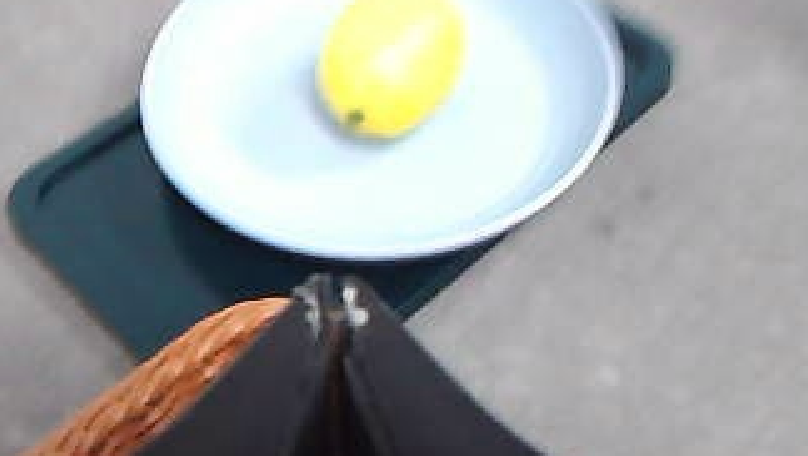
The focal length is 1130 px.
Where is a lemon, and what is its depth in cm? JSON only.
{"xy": [391, 56], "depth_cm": 46.3}
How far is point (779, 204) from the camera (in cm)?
46.2
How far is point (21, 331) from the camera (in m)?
0.442
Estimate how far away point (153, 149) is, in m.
0.466
